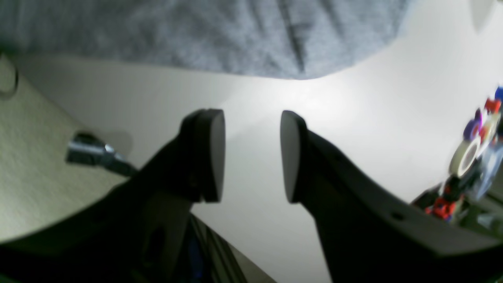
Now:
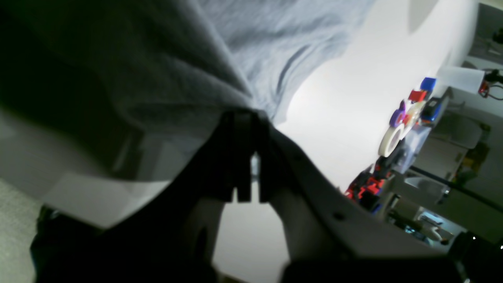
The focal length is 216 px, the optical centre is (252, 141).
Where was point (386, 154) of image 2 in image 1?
[459, 172]
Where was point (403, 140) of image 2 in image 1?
[480, 158]
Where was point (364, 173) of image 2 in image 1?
[431, 193]
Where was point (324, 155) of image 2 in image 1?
[379, 161]
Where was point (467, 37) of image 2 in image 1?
out of view
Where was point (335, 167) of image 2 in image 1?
[392, 178]
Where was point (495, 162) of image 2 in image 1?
out of view
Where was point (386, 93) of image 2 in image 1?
[457, 98]
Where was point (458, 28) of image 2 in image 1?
out of view
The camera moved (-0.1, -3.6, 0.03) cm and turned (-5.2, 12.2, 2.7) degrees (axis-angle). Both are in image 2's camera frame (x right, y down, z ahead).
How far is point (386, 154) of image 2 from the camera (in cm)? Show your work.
Match in image 1: (459, 172)
Lens distortion: small
Without the rotation = (459, 172) rotated by (5.2, -12.2, -2.7) degrees = (384, 142)
Parallax in y = 142 − 154 = -12 px
Pixels from centre = 142 − 141 = 1 px
Depth = (focal length × move down − pixels from centre × move ahead) / parallax = (216 × (-3.6) − 1 × 0.03) / (-12) = (-777.6 − 0.03) / (-12) = -777.63 / (-12) = 64.8 cm
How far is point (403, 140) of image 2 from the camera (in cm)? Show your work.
Match in image 1: (480, 158)
Lens distortion: too large to triangulate
Estimated depth ≈ 75.6 cm
